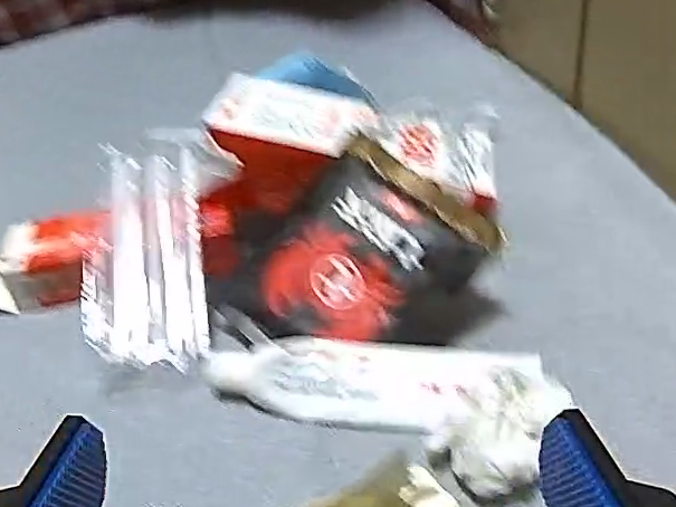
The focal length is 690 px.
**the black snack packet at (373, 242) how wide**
2.9 in

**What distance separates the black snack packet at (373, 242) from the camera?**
9.8 in

